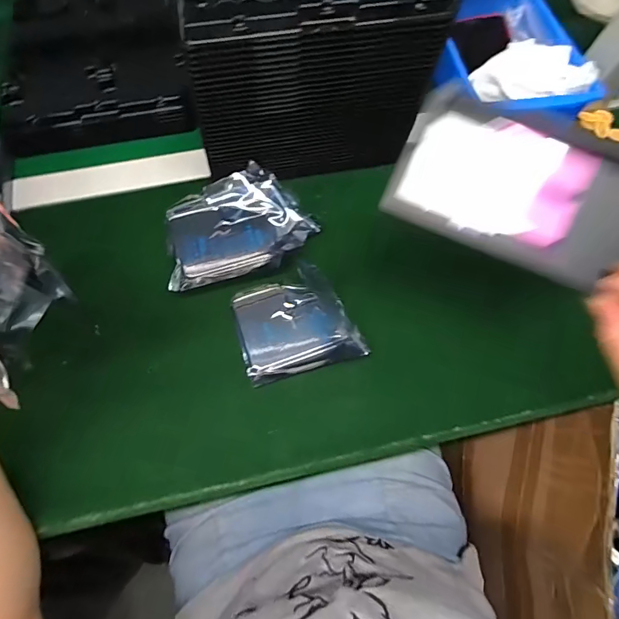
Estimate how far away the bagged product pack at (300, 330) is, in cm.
36.1
